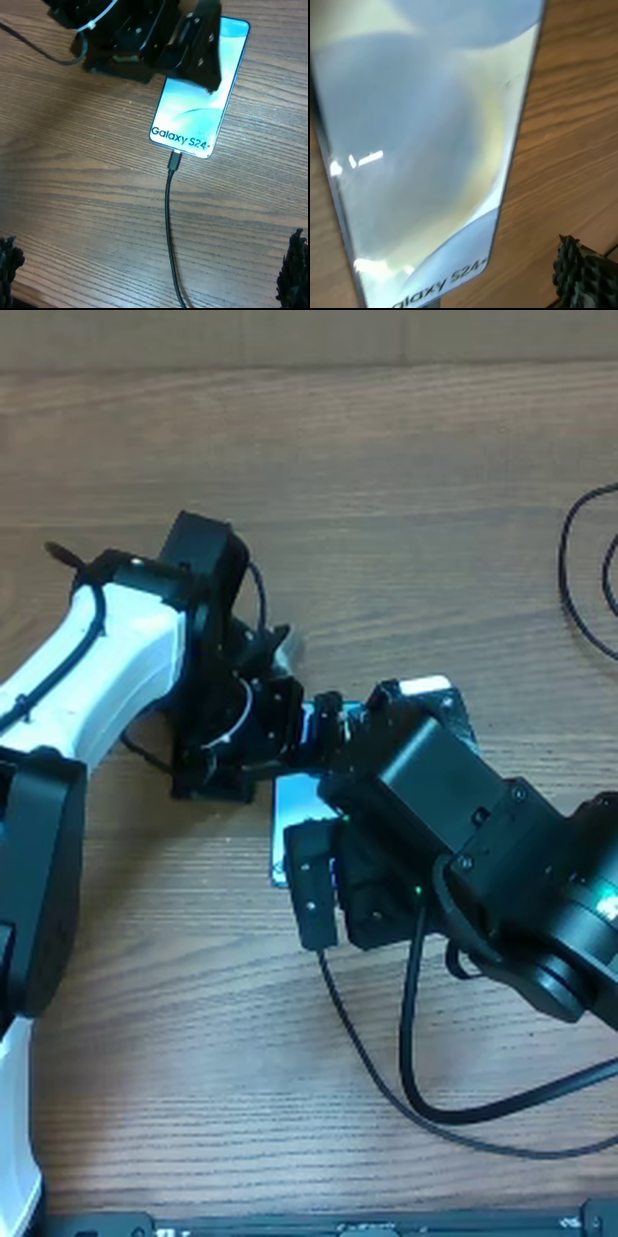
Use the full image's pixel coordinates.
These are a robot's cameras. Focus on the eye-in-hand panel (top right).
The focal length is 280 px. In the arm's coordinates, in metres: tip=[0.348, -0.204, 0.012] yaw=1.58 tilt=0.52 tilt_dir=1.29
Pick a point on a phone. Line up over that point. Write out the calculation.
Phone: pixel (420, 146)
Spot straight below the gripper: (401, 214)
Offset right in the picture ~ 0.009 m
Offset up in the picture ~ 0.029 m
Picture right, in the arm's axes = (cos(yaw), sin(yaw)) = (cos(1.58), sin(1.58)) = (-0.009, 1.000)
Picture up, in the arm's axes = (-sin(yaw), cos(yaw)) = (-1.000, -0.009)
Move = offset right * picture right + offset up * picture up = 0.009 * (-0.009, 1.000) + 0.029 * (-1.000, -0.009) = (-0.029, 0.009) m
Target = tip + move = (0.348, -0.204) + (-0.029, 0.009) = (0.319, -0.195) m
Length of the move = sqrt((-0.029)**2 + 0.009**2) = 0.030 m
Lined up before moving (within 0.02 m)? 0.030 >= 0.02, so no
